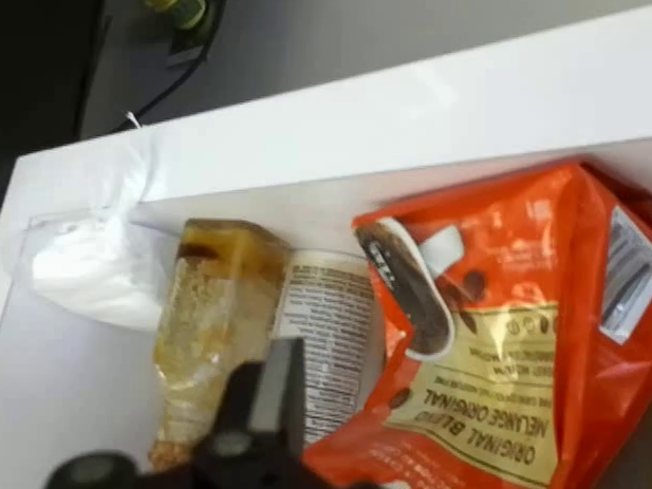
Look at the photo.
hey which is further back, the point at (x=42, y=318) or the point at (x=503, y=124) The point at (x=42, y=318)
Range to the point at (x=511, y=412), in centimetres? 22.7 centimeters
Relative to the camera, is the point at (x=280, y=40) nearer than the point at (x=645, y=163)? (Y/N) N
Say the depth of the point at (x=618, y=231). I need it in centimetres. 21.8 centimeters
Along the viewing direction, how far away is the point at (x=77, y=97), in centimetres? 50.2 centimeters
